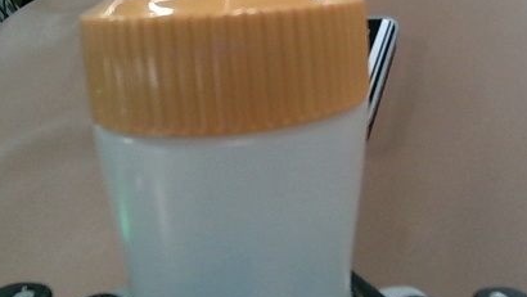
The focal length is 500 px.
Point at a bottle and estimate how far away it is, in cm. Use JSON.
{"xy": [226, 82], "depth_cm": 8.1}
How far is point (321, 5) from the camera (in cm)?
8.8
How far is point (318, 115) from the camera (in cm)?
8.8
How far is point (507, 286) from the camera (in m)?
0.284
